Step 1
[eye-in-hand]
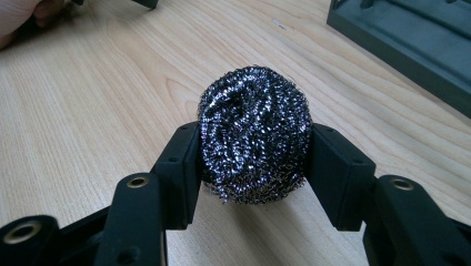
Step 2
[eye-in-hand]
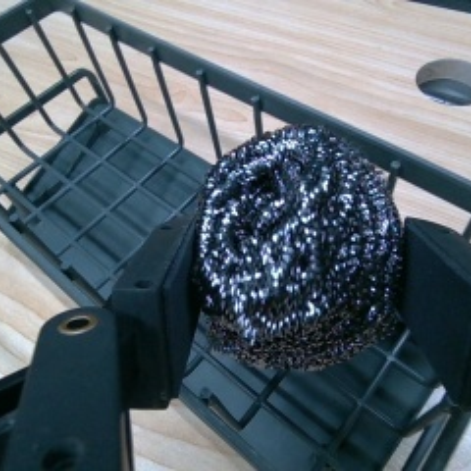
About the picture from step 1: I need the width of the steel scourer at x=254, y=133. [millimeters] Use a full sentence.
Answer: The estimated width of the steel scourer at x=254, y=133 is 41 mm.
